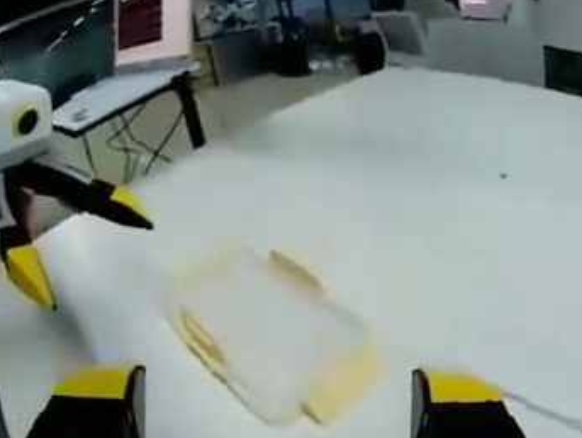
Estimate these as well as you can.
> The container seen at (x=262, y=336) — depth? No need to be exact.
Approximately 27cm
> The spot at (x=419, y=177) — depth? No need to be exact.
Approximately 44cm
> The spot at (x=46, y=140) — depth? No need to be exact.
Approximately 25cm
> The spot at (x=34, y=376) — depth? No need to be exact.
Approximately 25cm
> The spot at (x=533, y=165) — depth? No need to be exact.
Approximately 43cm
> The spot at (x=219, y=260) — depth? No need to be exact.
Approximately 36cm
